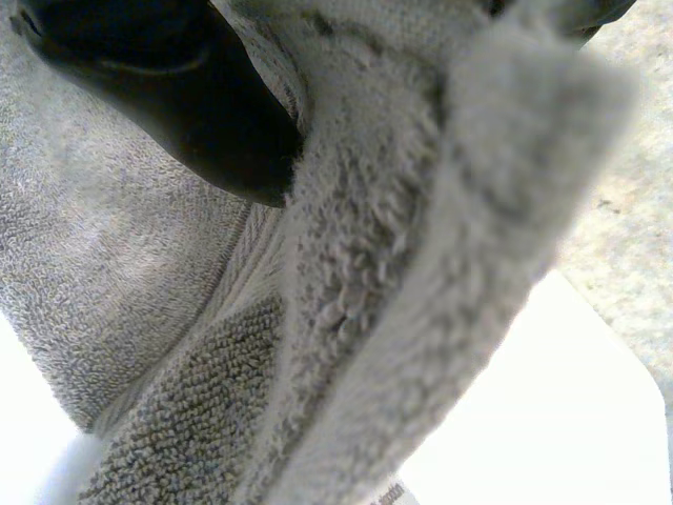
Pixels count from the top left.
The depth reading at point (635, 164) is 51.8 centimetres.
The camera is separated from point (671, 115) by 48.7 centimetres.
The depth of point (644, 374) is 55.6 centimetres.
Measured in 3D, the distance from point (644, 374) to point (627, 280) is 13.0 centimetres.
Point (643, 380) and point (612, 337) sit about 6.3 centimetres from each other.
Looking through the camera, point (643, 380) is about 54.7 centimetres away.
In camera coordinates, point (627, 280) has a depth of 55.4 centimetres.
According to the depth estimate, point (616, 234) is 54.9 centimetres from the camera.
